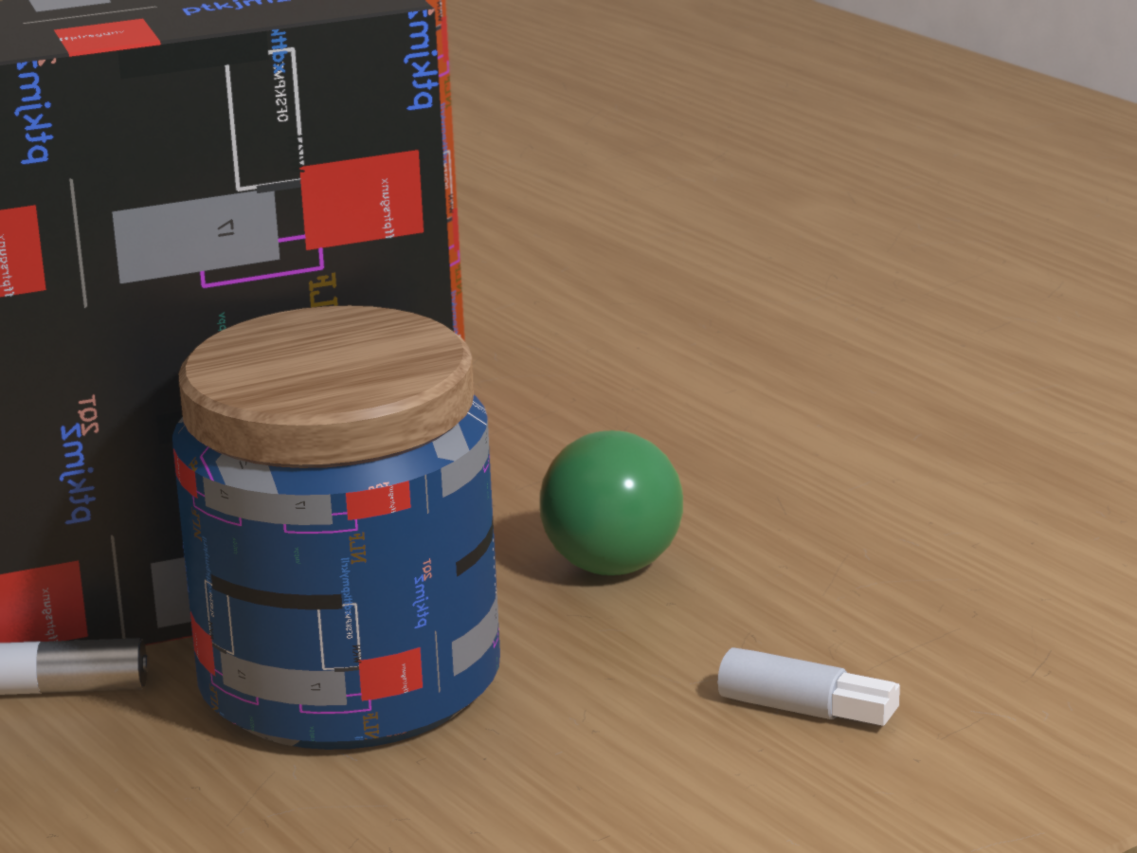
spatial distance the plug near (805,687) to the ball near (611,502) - 9.3 centimetres.
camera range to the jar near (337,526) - 73.3 centimetres.
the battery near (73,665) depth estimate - 79.3 centimetres.
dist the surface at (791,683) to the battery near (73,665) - 19.8 centimetres.
